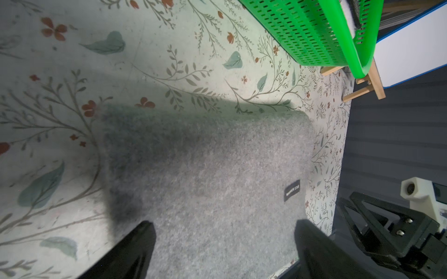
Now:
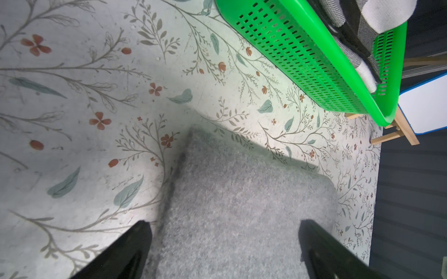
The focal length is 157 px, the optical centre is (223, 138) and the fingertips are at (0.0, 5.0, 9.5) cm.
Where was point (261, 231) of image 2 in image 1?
[238, 196]
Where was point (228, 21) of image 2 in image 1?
out of view
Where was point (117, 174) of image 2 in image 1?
[14, 165]
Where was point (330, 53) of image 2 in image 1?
out of view
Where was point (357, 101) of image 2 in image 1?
[336, 49]
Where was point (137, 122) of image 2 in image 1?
[31, 83]
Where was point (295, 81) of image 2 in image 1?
[268, 28]
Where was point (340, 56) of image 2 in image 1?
out of view
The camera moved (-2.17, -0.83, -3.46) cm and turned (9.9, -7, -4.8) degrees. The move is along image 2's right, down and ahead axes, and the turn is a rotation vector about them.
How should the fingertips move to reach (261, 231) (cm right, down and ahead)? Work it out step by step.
Match in image 1: (238, 196)
Lens distortion: small
Corrected for the turn = (238, 196) rotated by (-9.9, 7, 4.8) degrees = (253, 233)
Shift in x = 253 − 261 = -8 px, too small to triangulate
Depth by eye ≈ 19.2 cm
Right of the camera ≈ 4.6 cm
Down from the camera ≈ 10.6 cm
From the fingertips = (right, down, depth) − fingertips = (4.6, 10.6, 19.2) − (0.0, 5.0, 9.5) = (4.6, 5.6, 9.7) cm
Between the fingers? no
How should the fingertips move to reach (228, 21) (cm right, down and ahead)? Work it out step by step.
Match in image 1: out of view, so can't triangulate
Depth by eye ≈ 19.1 cm
Right of the camera ≈ 0.6 cm
Down from the camera ≈ -13.3 cm
From the fingertips = (right, down, depth) − fingertips = (0.6, -13.3, 19.1) − (0.0, 5.0, 9.5) = (0.6, -18.3, 9.6) cm
Between the fingers? no
